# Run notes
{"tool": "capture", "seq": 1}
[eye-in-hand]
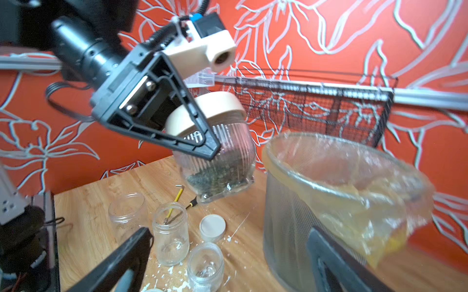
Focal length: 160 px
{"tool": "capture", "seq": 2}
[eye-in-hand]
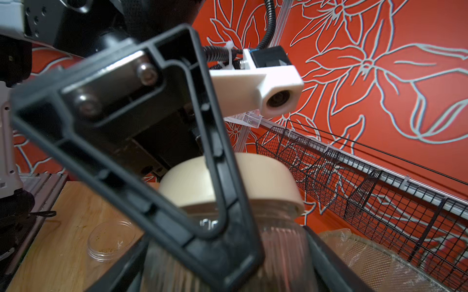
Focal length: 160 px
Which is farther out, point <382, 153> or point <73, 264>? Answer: point <382, 153>
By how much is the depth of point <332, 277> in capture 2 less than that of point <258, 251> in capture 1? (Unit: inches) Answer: 14.9
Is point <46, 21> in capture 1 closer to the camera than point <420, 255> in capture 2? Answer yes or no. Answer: yes
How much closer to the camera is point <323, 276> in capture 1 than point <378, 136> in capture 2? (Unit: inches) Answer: 14.8
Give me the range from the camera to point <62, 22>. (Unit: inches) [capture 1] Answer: 7.0
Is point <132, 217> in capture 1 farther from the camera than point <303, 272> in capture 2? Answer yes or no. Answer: yes
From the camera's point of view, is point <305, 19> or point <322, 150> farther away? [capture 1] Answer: point <305, 19>
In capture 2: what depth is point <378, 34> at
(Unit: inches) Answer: 19.1
